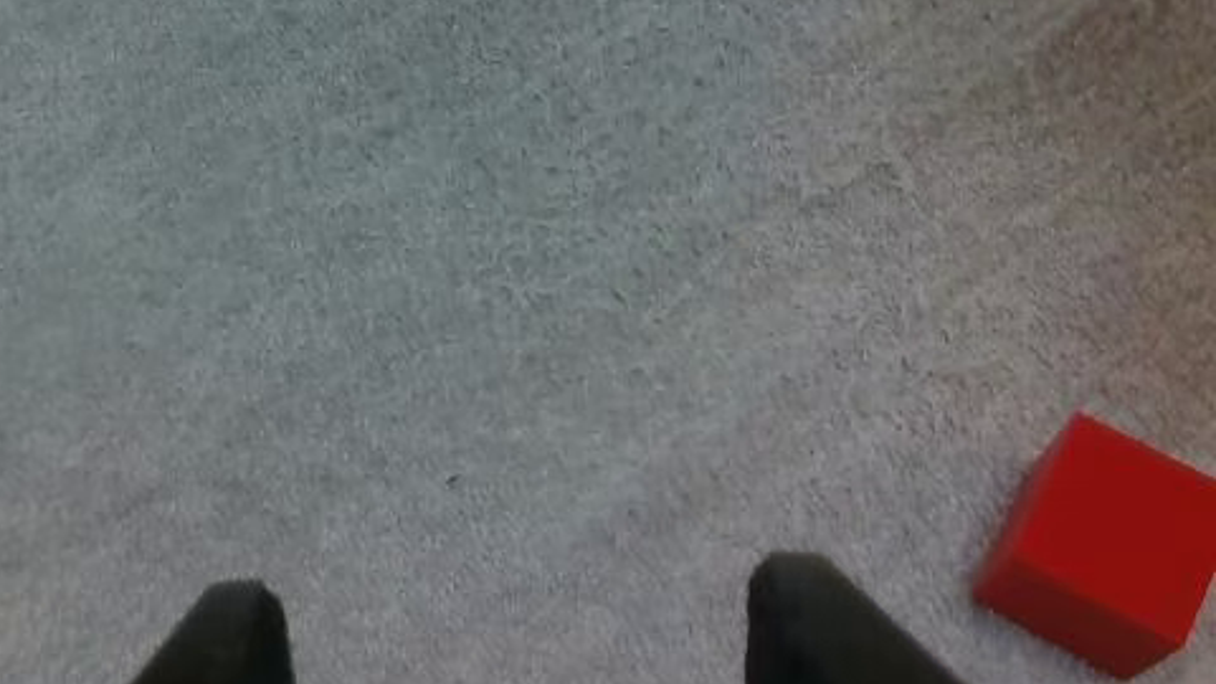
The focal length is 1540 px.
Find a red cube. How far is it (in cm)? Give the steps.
Pixel: (1103, 543)
Edge pixels: (1060, 646), (1157, 451)
Span in pixels = sqrt((1157 - 1060)^2 + (646 - 451)^2) = 218 px
Physical span ≈ 5.2 cm
Distance from the camera = focal length * physical span / span in pixels = 1540 * 5.2 / 218 = 36.7 cm
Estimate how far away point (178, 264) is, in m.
0.430
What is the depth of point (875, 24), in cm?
44.2
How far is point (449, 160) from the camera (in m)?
0.436
